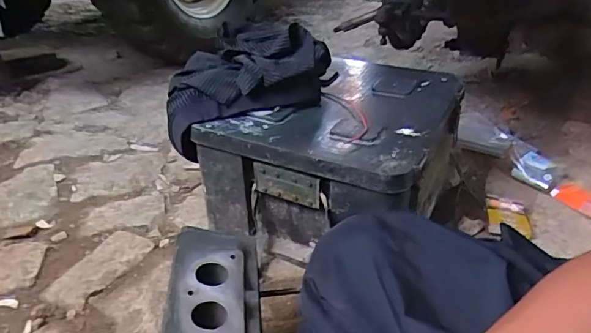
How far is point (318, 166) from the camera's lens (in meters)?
0.651

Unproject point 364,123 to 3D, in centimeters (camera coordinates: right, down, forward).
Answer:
(10.4, -6.4, 70.3)

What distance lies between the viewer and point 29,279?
769 millimetres

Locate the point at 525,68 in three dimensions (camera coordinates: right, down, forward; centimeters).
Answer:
(71.1, -30.4, 144.4)

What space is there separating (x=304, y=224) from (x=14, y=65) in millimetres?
1325

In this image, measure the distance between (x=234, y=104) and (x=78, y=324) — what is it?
40.4 cm

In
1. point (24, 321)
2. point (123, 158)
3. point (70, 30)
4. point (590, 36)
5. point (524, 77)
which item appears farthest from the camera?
point (70, 30)

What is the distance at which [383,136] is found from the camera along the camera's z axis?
68.4cm

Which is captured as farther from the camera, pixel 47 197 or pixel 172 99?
pixel 47 197

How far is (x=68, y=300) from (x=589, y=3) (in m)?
1.102

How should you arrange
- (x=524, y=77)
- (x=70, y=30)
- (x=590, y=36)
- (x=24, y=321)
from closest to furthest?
(x=24, y=321) → (x=590, y=36) → (x=524, y=77) → (x=70, y=30)

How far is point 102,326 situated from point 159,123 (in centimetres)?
68.5

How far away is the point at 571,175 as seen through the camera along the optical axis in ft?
3.181

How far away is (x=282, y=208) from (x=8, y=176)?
699 mm

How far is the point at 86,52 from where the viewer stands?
79.81 inches

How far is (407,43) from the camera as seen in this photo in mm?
1229

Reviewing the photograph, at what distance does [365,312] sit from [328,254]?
68mm

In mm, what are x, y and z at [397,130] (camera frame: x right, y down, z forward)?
(152, -53, 696)

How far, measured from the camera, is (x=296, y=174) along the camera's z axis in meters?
0.682

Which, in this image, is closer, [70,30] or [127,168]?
[127,168]

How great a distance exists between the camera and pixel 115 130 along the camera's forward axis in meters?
1.279

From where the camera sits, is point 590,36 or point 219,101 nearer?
point 219,101

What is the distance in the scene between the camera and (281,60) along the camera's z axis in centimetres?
77.2
